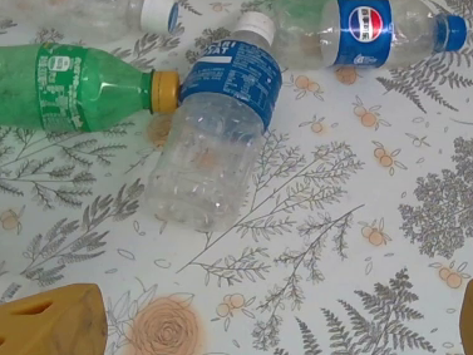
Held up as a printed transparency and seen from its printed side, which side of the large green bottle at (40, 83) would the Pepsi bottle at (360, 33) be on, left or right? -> right
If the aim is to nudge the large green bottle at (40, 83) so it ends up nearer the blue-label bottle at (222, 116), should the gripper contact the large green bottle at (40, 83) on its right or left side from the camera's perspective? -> left
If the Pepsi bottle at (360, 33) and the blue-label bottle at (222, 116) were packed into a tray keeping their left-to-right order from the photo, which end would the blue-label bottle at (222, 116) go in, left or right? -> left
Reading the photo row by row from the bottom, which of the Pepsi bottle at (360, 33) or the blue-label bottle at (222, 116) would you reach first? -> the blue-label bottle
